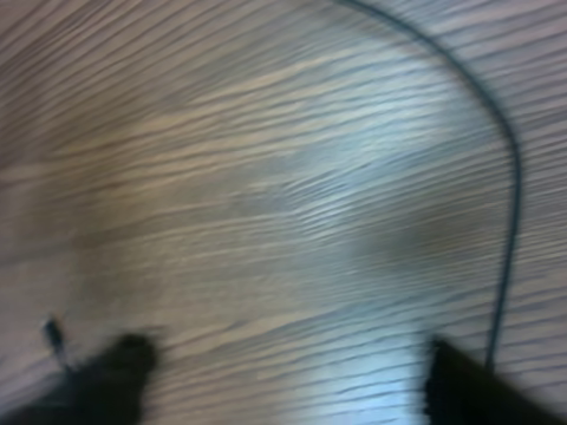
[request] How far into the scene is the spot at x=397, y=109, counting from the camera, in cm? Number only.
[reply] 23.2
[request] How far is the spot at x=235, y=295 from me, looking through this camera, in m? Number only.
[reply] 0.283
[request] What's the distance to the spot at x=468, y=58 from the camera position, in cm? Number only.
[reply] 21.7
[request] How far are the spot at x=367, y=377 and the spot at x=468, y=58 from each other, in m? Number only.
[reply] 0.213
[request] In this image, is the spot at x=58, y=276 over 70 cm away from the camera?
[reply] no
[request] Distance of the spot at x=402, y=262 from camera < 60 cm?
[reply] yes
